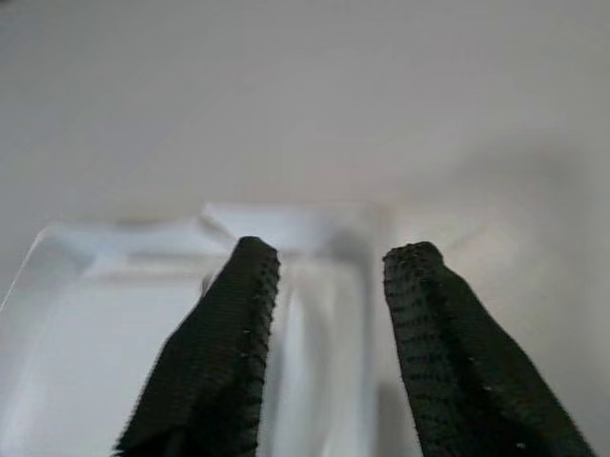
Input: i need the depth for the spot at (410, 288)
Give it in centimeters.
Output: 8.0 centimeters
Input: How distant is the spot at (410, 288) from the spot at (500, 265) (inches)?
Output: 2.9 inches
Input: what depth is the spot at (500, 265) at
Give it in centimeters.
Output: 13.7 centimeters
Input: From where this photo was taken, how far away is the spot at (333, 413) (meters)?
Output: 0.123 meters
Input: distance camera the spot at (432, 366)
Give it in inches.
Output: 2.7 inches
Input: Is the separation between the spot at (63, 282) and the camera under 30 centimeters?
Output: yes
